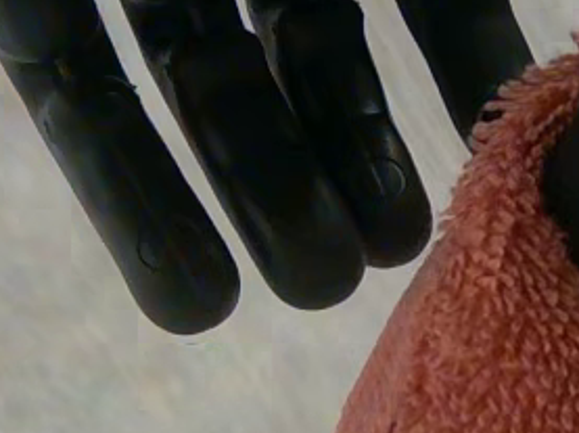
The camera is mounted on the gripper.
viewer distance to the spot at (97,415): 674 mm.
range to the spot at (540,28): 707 mm.
depth at the spot at (3,88): 663 mm.
the spot at (239,394) z distance from camera: 686 mm.
